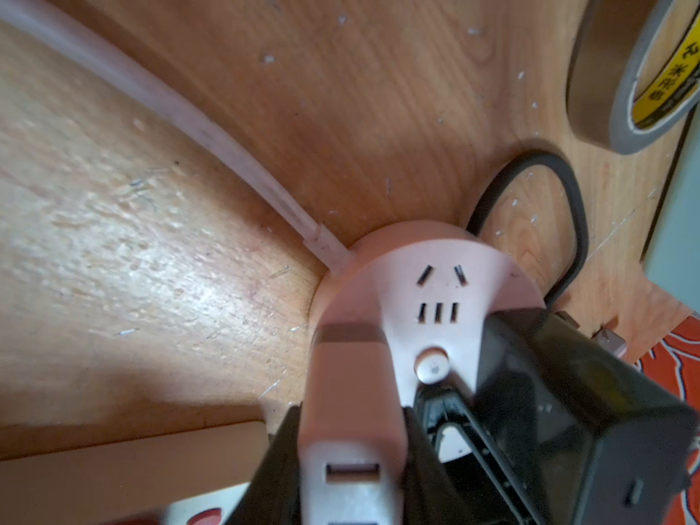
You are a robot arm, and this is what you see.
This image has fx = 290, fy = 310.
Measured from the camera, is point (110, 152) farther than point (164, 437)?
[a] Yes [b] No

[b]

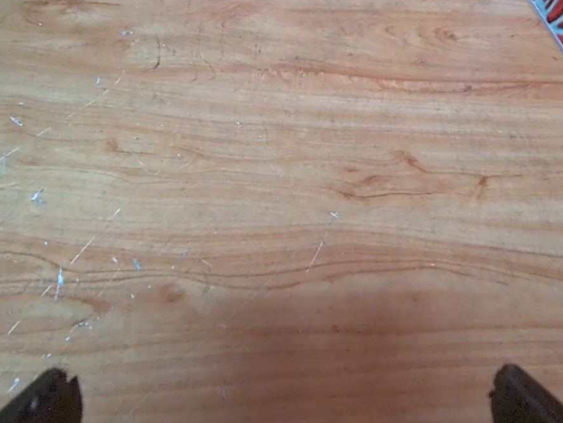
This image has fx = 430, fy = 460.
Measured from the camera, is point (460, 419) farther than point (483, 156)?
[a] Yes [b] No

[b]

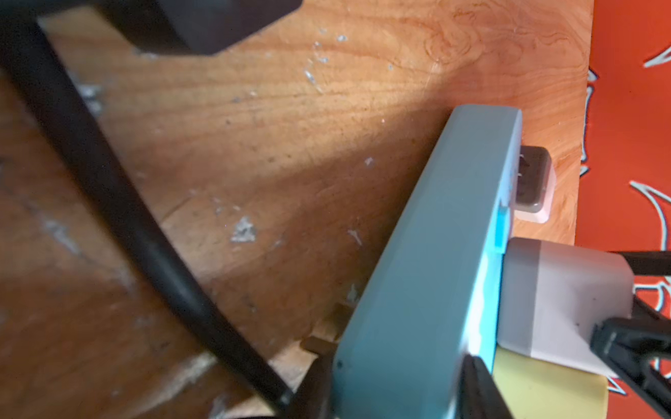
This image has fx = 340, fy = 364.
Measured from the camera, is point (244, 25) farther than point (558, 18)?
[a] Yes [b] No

[b]

